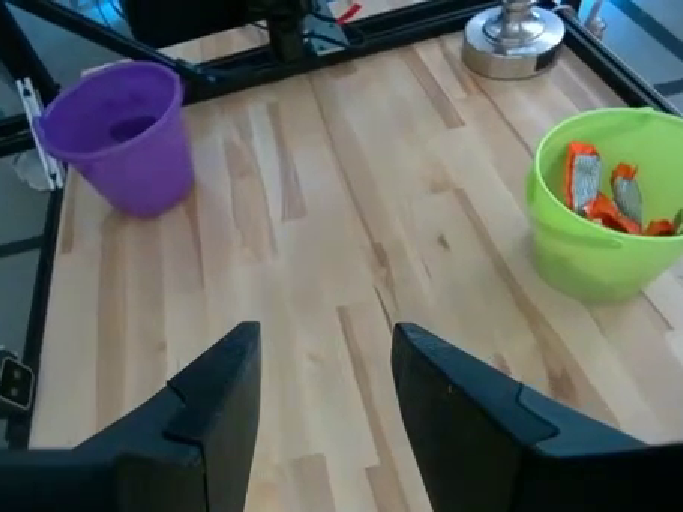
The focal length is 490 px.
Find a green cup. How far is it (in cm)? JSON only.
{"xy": [598, 262], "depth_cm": 38.7}
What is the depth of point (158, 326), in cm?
51.5
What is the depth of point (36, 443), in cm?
46.0
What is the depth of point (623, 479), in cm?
4.3
